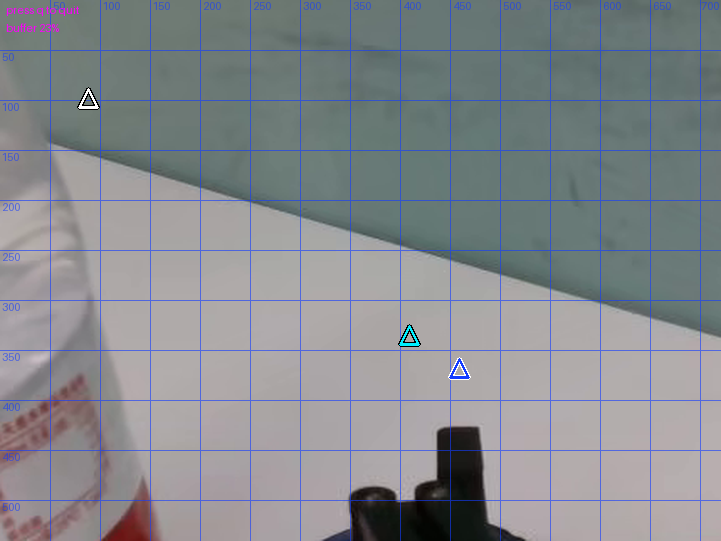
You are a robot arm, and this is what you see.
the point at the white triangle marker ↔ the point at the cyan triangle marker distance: 41.6 cm.
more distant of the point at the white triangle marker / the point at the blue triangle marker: The point at the white triangle marker.
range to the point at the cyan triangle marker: 43.4 cm.
